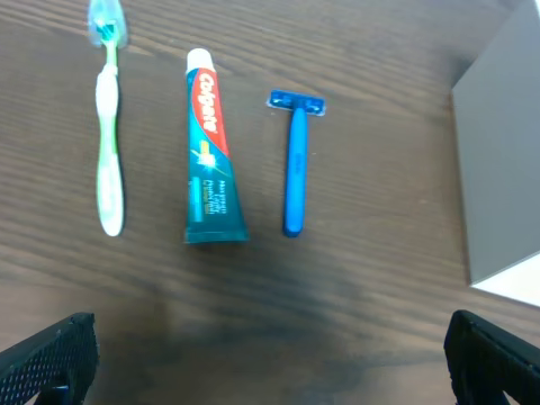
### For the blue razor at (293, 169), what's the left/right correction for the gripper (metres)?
The side offset from the fingertips to the blue razor at (293, 169) works out to 0.018 m to the right.

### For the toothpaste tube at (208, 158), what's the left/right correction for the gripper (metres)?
The side offset from the fingertips to the toothpaste tube at (208, 158) works out to 0.033 m to the left.

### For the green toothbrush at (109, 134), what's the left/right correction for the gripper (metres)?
The side offset from the fingertips to the green toothbrush at (109, 134) works out to 0.095 m to the left.

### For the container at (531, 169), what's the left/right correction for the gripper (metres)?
The side offset from the fingertips to the container at (531, 169) works out to 0.146 m to the right.

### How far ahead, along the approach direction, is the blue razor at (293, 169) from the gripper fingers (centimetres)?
Along the tool axis, the blue razor at (293, 169) sits beyond the tool tip by 14.6 cm.

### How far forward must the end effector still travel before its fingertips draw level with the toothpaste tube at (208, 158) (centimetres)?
The toothpaste tube at (208, 158) lies ahead of the gripper tips, along the gripper axis, by 13.7 cm.

